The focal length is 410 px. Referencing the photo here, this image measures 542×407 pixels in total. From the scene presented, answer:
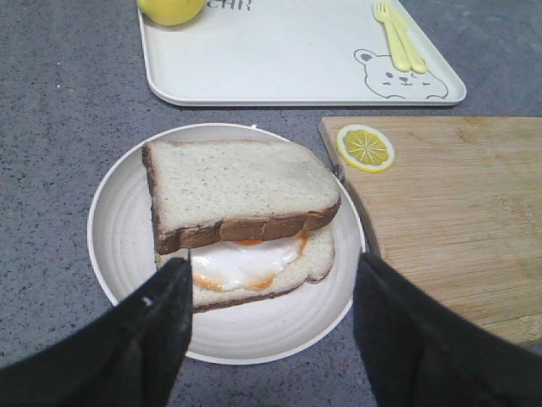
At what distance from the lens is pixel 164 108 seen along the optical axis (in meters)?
0.391

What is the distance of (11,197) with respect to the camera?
0.989 feet

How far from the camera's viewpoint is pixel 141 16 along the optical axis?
0.450 m

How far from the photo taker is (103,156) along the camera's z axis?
34.3 cm

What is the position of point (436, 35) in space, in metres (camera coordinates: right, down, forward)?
(0.238, -0.216, 0.605)

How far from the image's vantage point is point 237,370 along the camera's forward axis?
26.6 centimetres

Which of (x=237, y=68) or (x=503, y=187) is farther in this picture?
(x=237, y=68)

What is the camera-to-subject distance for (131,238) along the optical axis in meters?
0.299

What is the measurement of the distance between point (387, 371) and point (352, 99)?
0.386 m

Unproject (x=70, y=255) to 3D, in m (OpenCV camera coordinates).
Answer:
(-0.137, 0.048, 0.285)

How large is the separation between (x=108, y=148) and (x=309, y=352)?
8.89 inches

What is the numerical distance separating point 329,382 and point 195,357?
9.3cm

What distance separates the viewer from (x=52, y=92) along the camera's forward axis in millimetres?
372

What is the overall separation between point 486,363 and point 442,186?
0.346 meters

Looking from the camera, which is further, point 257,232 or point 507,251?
point 507,251

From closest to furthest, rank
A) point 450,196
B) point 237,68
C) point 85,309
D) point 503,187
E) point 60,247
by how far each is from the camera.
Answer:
1. point 85,309
2. point 60,247
3. point 450,196
4. point 503,187
5. point 237,68

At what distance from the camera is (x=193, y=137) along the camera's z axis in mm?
351

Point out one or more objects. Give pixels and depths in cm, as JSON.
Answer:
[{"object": "sandwich", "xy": [254, 267], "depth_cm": 28.6}, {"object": "white tray", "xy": [279, 60], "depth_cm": 47.9}, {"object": "round white plate", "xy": [118, 246], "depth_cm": 28.8}]
